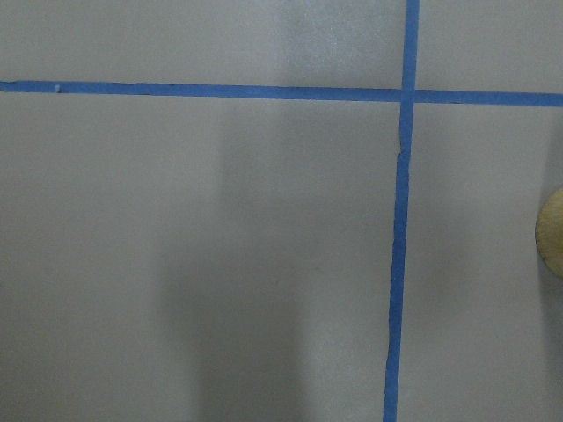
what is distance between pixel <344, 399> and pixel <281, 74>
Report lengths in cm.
The distance separating pixel <344, 399> and pixel <281, 74> is roughly 26.0 cm.

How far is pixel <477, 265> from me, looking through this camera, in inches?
The z-distance from the camera to pixel <477, 265> is 12.1 in.

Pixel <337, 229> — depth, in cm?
Pixel <337, 229> has a depth from the camera of 31.8 cm.

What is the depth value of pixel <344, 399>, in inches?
The camera sees pixel <344, 399> at a depth of 12.4 in.

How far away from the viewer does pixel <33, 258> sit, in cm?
The distance between the lens and pixel <33, 258> is 34.1 cm.

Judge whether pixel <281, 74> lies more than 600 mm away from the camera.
No.

